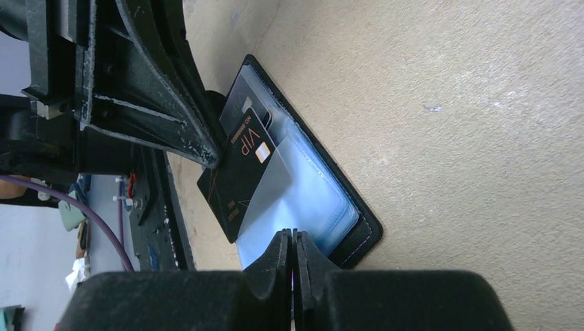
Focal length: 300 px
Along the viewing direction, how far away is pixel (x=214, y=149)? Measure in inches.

~7.4 inches

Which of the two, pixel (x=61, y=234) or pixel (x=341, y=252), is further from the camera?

Pixel (x=61, y=234)

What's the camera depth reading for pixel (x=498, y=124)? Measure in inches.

~3.8 inches

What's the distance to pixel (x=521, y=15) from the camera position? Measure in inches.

~3.7 inches

